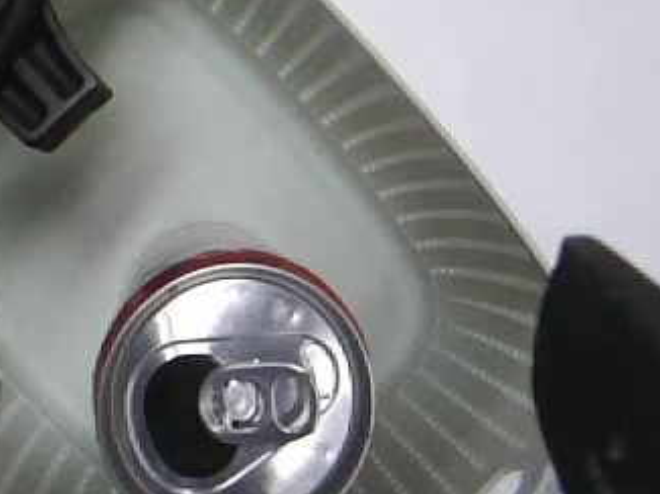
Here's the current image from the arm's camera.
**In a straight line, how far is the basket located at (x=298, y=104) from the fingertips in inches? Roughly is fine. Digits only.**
10

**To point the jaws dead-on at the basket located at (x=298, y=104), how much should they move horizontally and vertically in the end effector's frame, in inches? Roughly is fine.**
right: 1 / down: 3

